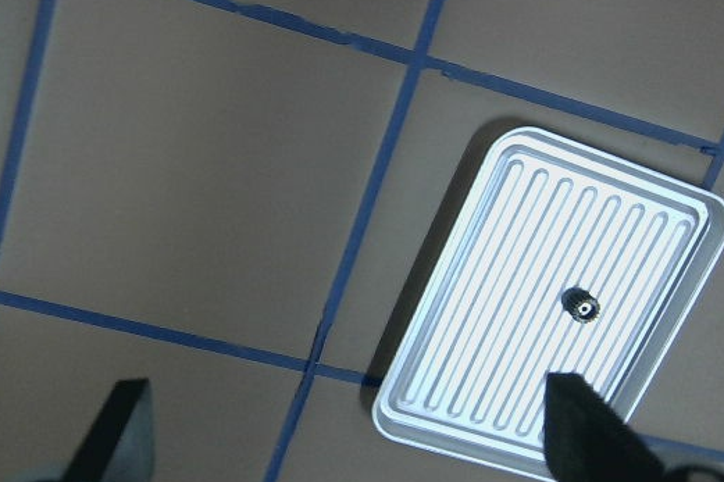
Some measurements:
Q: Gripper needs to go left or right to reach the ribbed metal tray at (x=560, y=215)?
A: Looks like right.
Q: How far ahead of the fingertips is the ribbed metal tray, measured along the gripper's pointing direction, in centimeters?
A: About 29.9 centimetres.
